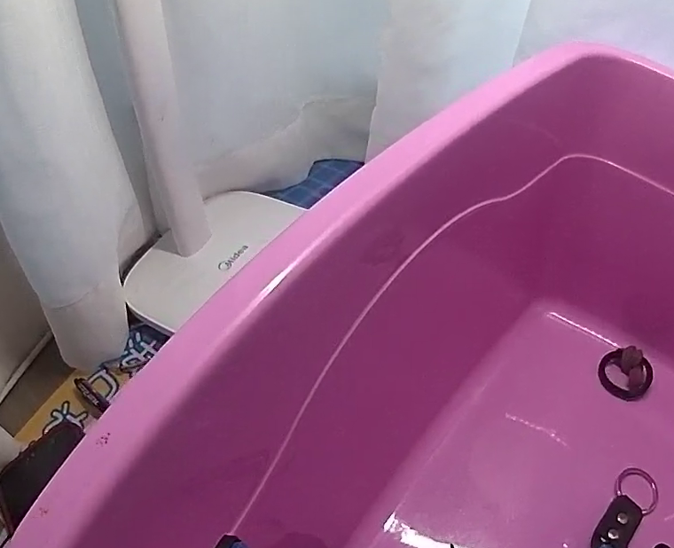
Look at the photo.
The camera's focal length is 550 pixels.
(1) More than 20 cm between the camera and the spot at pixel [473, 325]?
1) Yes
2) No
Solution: 1
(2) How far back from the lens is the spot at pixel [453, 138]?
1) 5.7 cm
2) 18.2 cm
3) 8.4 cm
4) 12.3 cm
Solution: 2
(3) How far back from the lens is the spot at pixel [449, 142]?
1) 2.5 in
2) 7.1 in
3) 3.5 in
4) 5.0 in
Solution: 2
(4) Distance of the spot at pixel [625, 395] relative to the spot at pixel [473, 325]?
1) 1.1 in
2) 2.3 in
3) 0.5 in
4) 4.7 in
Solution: 4
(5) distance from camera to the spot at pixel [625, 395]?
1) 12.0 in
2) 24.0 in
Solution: 1
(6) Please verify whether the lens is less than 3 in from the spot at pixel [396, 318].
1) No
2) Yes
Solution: 1
